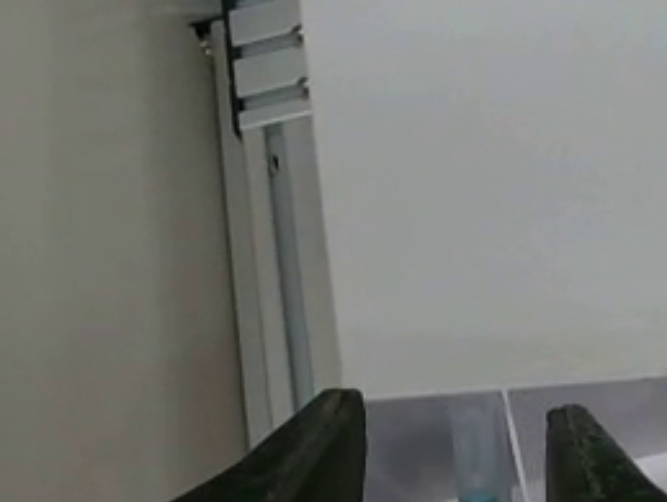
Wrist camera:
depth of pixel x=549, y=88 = 427mm
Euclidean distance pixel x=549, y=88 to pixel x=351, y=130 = 87mm
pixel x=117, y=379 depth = 360mm
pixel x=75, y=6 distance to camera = 404mm
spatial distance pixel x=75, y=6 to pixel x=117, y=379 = 145mm
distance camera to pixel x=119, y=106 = 422mm
